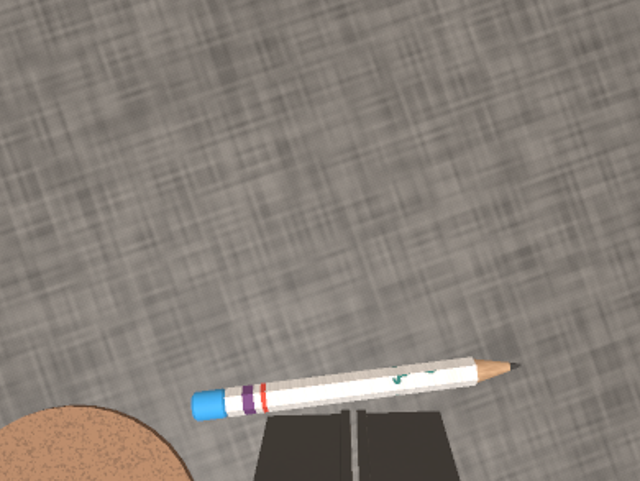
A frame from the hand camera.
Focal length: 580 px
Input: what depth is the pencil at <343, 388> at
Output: Its depth is about 7.8 in.
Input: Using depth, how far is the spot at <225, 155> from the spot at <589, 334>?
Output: About 5.9 in, straight-line.
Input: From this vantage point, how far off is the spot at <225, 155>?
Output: Its depth is about 8.5 in.
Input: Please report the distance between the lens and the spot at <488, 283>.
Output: Its depth is about 8.3 in.
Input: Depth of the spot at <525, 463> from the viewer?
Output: Approximately 8.0 in.
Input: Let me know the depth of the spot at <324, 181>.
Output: Roughly 8.5 in.
